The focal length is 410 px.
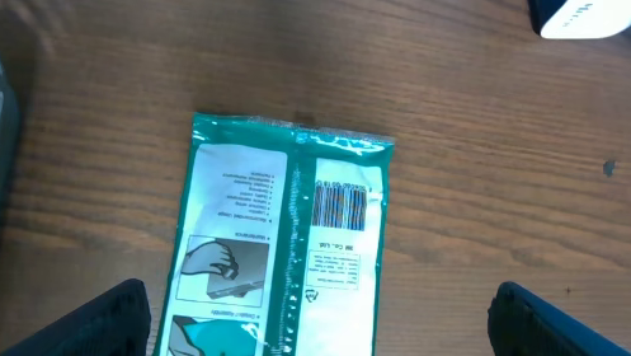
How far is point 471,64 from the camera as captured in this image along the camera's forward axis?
334 mm

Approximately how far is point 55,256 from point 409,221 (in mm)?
234

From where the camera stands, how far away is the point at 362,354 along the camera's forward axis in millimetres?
266

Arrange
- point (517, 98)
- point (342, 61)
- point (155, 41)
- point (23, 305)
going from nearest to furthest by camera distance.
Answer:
point (23, 305) → point (155, 41) → point (342, 61) → point (517, 98)

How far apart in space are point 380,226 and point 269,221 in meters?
0.075

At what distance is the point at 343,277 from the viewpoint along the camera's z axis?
0.269m

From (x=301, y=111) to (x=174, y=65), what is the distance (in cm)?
9.5

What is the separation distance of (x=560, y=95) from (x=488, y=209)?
4.93 inches

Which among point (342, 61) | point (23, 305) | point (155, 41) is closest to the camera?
point (23, 305)

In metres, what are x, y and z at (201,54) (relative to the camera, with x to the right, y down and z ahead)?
(-0.082, -0.089, 0.294)

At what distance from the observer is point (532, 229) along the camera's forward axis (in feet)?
1.050

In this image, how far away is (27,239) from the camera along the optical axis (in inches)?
10.07

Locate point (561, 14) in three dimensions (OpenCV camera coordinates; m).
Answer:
(0.197, -0.130, 0.318)

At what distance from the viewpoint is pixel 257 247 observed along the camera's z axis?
0.262m

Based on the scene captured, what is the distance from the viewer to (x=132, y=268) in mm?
264

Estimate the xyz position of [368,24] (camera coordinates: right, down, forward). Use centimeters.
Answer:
(4.2, -12.2, 32.2)

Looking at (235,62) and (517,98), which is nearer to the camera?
(235,62)

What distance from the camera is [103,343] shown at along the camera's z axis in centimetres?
7.9

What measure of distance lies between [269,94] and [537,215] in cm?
22.8

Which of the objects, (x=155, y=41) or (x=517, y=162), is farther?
(x=517, y=162)

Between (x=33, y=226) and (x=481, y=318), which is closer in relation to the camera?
(x=33, y=226)

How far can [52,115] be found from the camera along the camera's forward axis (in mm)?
269

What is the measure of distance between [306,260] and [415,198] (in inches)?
3.80
